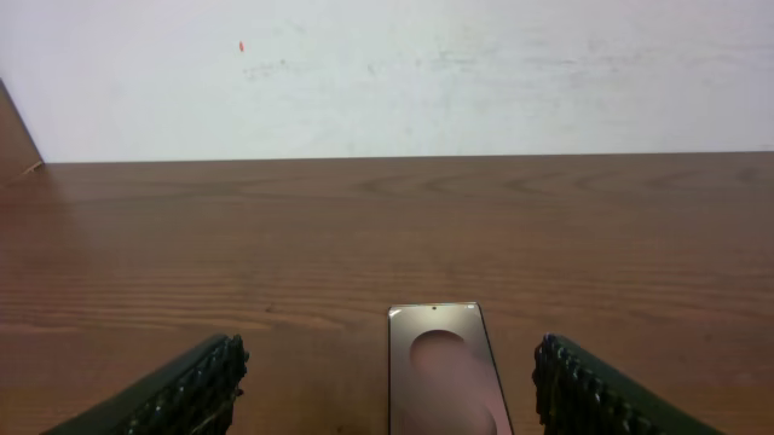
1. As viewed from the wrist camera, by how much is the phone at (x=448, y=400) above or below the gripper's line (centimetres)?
About 16.0cm down.
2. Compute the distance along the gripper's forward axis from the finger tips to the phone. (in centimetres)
I'd say 11.6cm.
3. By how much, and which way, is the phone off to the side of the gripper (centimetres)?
I'd say 4.0cm to the right.
